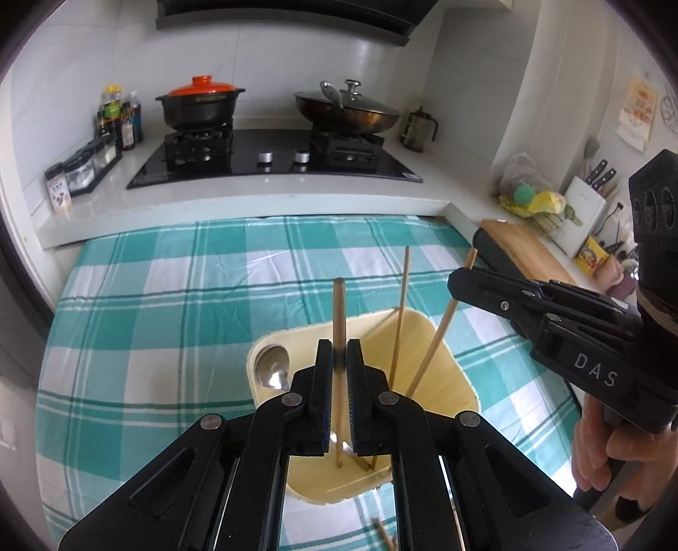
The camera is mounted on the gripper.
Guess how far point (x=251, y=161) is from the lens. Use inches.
Point (x=251, y=161) lies at roughly 22.1 in from the camera.
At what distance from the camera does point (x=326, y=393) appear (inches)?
The camera depth at point (x=326, y=393) is 3.3 in.
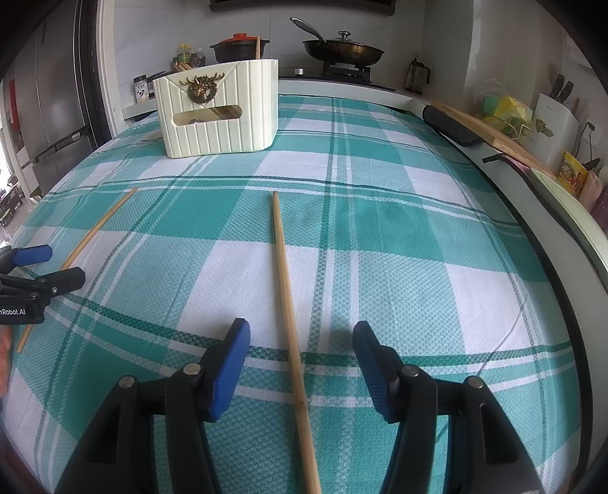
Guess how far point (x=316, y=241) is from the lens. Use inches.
Point (x=316, y=241) lies at roughly 6.7 in from the camera.
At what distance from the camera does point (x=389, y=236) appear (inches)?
The camera depth at point (x=389, y=236) is 6.9 in.
